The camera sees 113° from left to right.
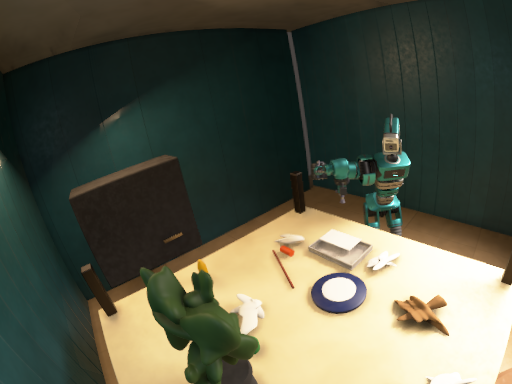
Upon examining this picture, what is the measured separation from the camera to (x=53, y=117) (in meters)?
1.860

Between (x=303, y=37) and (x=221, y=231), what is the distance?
117.63 inches

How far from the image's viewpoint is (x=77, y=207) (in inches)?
63.73

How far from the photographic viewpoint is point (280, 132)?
11.771 feet

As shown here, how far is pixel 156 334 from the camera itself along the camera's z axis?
0.941 m

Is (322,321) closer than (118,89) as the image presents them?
Yes

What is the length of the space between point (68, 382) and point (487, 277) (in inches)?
85.11

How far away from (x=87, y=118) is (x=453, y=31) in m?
3.767

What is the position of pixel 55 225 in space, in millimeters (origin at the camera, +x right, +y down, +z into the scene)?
(-2002, 334, 2046)

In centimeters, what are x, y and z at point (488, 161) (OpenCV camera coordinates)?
(246.1, -32.3, 196.4)

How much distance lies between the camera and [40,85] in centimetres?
169.9

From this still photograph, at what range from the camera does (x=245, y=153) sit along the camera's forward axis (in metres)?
3.300

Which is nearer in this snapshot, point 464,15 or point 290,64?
point 464,15

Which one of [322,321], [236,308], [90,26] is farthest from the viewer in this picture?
[90,26]

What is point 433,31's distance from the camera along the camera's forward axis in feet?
6.294

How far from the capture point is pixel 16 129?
1640 mm

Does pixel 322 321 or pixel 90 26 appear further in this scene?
pixel 90 26

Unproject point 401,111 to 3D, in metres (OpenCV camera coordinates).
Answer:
(1.720, -0.952, 2.644)

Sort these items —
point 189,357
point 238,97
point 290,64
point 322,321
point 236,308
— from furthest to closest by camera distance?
point 290,64
point 238,97
point 236,308
point 322,321
point 189,357

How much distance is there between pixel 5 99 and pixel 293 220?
2.708 meters

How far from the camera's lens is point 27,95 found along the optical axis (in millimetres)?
1639

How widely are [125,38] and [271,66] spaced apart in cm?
193.8

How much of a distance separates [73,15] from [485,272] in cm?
283.1
